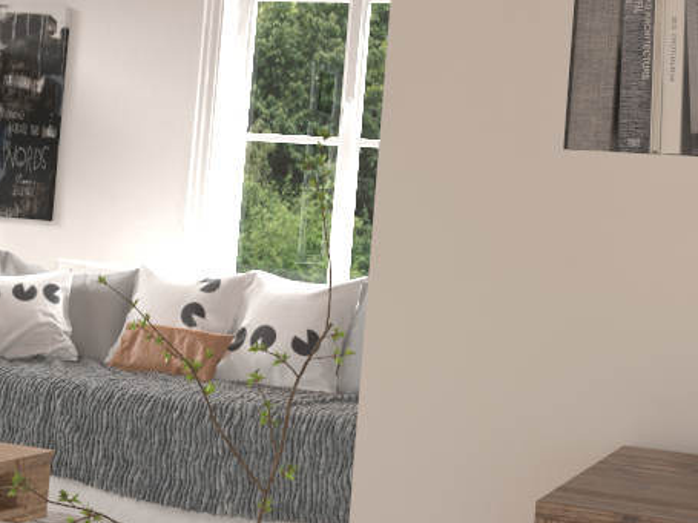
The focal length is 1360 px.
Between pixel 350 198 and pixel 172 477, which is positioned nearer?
pixel 172 477

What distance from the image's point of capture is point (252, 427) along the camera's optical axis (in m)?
4.11

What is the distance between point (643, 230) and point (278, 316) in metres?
3.09

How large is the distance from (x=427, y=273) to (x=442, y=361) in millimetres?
106

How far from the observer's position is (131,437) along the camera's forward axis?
427cm

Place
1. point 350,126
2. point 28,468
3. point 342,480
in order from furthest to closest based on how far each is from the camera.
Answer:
1. point 350,126
2. point 342,480
3. point 28,468

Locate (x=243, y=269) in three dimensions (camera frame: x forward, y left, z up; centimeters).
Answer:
(567, 44, -3)

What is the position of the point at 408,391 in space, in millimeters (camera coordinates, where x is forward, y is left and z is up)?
(1640, -72, -156)

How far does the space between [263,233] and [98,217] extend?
69 cm

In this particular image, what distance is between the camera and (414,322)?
5.38 feet

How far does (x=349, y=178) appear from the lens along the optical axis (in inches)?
215

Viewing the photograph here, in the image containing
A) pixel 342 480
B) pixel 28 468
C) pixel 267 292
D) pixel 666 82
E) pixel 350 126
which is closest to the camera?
pixel 666 82

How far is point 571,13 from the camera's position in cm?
157

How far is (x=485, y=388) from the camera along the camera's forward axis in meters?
1.61

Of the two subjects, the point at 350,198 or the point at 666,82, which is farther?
the point at 350,198

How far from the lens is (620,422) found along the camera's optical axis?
1.55 metres

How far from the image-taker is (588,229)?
1560 mm

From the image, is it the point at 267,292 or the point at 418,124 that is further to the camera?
the point at 267,292

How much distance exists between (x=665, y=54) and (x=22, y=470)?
259 cm

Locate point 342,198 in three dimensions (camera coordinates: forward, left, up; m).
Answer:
(5.47, 0.02, 0.25)

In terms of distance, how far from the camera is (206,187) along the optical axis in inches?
218

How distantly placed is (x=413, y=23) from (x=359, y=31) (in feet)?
12.7

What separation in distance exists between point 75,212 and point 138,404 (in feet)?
5.50
